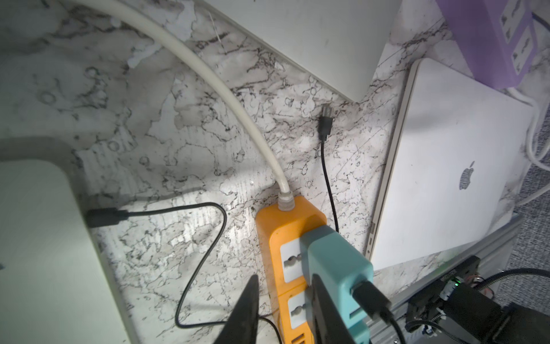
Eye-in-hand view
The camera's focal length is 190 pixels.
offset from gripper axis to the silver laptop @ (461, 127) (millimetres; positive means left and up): [-203, +36]
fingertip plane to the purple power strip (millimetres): 147
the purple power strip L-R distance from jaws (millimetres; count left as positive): -189
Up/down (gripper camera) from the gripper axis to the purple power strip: up
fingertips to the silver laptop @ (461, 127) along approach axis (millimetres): 153
